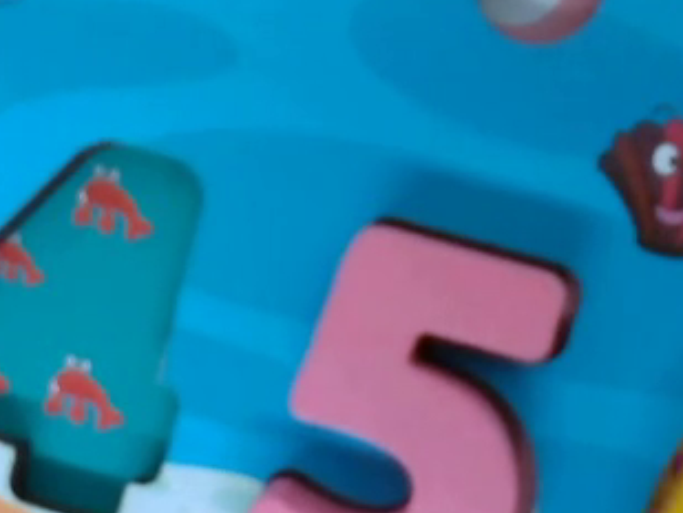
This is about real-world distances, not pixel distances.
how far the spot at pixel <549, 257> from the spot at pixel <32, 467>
About 5.8 cm.
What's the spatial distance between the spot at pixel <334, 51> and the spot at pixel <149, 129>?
About 2.1 cm.
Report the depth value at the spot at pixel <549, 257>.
About 13.3 cm.
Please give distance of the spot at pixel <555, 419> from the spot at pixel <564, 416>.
About 0.1 cm.
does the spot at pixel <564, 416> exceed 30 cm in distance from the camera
No.
